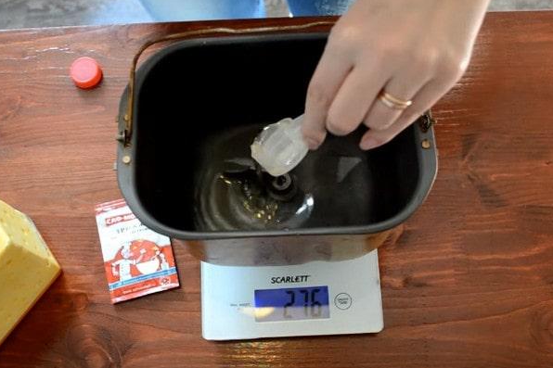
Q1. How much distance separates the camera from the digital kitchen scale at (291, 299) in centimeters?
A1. 70.8 cm

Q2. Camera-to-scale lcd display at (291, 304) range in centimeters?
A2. 70.6 cm

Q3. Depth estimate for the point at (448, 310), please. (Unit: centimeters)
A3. 69.4 cm

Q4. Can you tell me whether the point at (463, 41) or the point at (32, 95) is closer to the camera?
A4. the point at (463, 41)

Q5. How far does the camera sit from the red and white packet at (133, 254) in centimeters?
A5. 71.6 cm

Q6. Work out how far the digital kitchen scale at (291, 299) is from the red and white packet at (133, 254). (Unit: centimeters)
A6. 13.7 cm

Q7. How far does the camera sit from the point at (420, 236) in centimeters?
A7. 71.6 cm

